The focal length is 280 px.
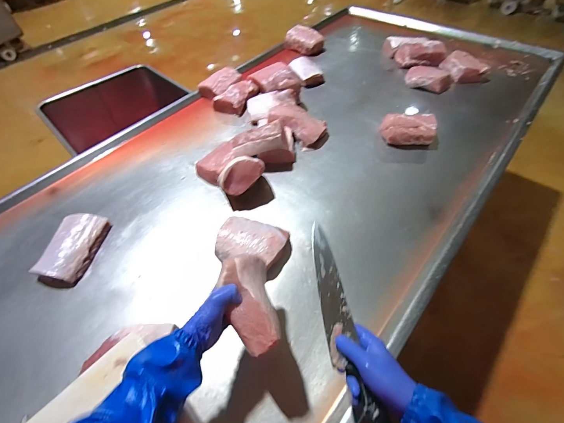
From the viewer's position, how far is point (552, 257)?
147.9 centimetres

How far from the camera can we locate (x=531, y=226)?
162.6cm

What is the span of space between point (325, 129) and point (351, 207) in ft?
1.006

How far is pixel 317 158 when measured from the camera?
0.935 meters

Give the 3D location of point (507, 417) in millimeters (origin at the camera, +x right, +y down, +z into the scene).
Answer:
(915, 839, 1164)

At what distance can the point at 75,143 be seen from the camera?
4.947 feet

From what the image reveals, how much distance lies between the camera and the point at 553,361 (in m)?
1.207

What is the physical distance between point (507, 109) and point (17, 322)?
1.638 metres

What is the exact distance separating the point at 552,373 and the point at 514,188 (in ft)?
3.174

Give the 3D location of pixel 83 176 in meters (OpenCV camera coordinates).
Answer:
(-0.698, -0.123, 0.937)

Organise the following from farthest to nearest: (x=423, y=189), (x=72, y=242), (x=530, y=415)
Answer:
(x=530, y=415)
(x=423, y=189)
(x=72, y=242)

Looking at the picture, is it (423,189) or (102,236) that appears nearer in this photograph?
(102,236)

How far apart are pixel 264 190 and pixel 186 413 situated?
0.587m

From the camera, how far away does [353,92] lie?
1.146 metres

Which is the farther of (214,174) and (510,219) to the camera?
(510,219)

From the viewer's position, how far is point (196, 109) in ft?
3.731

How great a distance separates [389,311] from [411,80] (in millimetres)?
946

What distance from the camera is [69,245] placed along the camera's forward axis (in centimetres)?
69.1

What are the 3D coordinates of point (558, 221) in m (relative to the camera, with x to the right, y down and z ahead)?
(1.491, 0.053, 1.563)

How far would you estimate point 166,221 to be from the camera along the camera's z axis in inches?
31.42

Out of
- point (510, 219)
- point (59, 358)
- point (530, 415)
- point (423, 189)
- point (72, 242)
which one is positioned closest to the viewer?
point (59, 358)

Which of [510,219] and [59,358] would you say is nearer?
[59,358]

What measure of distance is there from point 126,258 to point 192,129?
57.8 centimetres
